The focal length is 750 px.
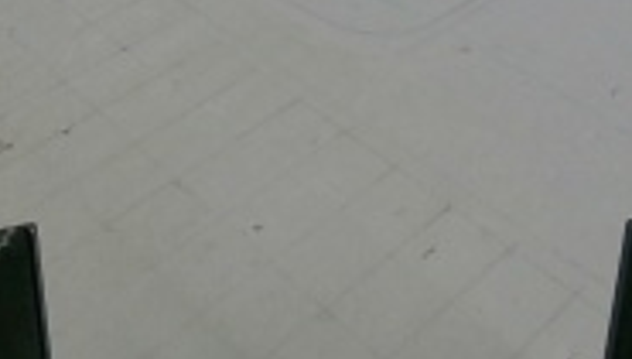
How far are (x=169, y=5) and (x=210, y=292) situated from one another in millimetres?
124

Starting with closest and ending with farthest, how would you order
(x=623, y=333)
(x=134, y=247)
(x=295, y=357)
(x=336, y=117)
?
1. (x=623, y=333)
2. (x=295, y=357)
3. (x=134, y=247)
4. (x=336, y=117)

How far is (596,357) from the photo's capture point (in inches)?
6.79

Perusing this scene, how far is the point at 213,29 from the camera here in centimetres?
25.5

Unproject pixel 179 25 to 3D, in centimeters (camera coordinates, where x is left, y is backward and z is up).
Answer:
(4.7, -25.5, 5.2)

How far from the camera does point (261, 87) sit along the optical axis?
0.768ft

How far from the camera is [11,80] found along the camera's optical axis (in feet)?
0.770

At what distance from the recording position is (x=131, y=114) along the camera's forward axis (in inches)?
8.86

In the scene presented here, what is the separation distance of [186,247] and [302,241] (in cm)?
3.0

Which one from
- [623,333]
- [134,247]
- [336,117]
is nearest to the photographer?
[623,333]

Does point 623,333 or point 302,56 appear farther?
point 302,56

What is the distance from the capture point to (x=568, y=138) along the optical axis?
22.2 centimetres

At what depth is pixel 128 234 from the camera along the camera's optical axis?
19.3 centimetres

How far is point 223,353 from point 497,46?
0.459 ft

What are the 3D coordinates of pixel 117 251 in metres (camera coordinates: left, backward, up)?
(0.052, -0.189, -0.019)

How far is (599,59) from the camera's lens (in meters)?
0.246

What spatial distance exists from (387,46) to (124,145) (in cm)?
9.2

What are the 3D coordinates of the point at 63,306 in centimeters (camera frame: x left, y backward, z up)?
(6.3, -17.7, -3.1)

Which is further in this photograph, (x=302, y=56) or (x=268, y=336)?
(x=302, y=56)

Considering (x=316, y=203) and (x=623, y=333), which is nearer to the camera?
(x=623, y=333)

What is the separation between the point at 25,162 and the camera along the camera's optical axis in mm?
210

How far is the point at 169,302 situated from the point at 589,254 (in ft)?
0.348

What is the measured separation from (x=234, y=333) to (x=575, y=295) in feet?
0.272
